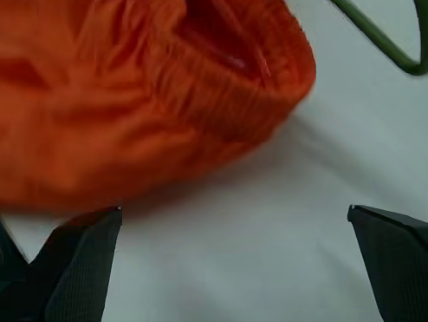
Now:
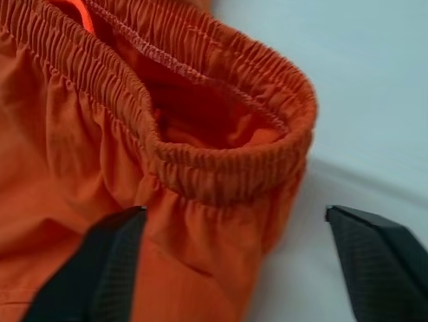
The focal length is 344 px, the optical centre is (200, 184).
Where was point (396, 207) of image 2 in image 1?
[319, 98]
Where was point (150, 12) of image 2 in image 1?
out of view
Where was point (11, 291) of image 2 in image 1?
out of view
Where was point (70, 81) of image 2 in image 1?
out of view
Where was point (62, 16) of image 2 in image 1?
out of view
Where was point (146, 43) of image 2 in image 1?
out of view
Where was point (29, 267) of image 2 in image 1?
out of view
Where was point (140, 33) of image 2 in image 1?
out of view
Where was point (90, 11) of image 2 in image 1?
out of view
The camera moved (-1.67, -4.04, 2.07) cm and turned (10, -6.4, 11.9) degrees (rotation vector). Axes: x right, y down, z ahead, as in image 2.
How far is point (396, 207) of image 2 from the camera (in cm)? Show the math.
Match in image 1: (319, 98)
Lens distortion: small
Without the rotation = (319, 98) rotated by (-10, 6.4, -11.9) degrees = (344, 130)
Parallax in y = 130 − 207 = -77 px
Pixels from centre = 130 − 184 = -54 px
Depth = (focal length × move down − pixels from centre × move ahead) ÷ parallax = (344 × (-4.04) − (-54) × 2.07) ÷ (-77) = (-1389.76 − (-111.78)) ÷ (-77) = -1277.98 ÷ (-77) = 16.6 cm
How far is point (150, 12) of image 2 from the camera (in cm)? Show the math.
Match in image 1: out of view, so can't triangulate
Depth by eye ≈ 14.0 cm
